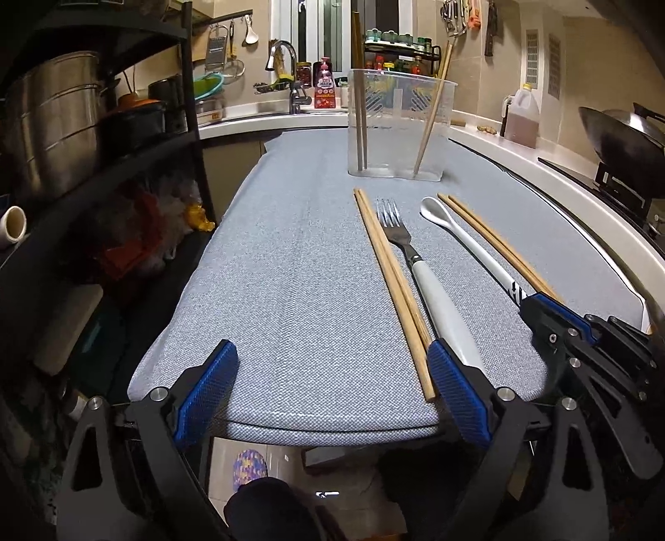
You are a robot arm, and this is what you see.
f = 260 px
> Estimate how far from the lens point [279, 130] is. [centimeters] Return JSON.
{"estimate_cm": 71.6}
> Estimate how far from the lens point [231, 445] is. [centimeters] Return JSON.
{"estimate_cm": 67.0}
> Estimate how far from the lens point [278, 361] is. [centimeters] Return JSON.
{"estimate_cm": 11.9}
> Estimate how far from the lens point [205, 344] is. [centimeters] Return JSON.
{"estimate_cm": 12.4}
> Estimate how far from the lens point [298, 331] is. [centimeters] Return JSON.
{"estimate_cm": 13.4}
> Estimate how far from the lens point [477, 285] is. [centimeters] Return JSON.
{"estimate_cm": 16.6}
